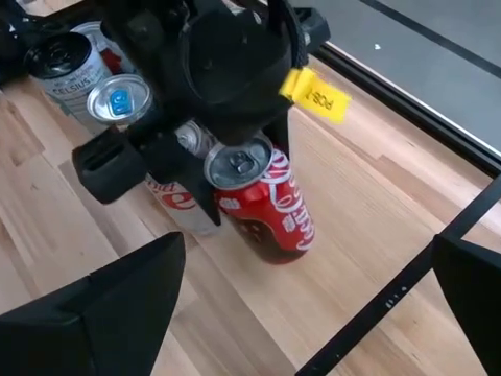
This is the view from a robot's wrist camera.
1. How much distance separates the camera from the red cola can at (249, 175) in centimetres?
23.7 centimeters.
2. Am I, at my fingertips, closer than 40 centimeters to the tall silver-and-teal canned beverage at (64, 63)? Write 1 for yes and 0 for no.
1
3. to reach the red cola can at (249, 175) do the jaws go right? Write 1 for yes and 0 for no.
0
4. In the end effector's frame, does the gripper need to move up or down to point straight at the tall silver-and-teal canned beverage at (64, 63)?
Up.
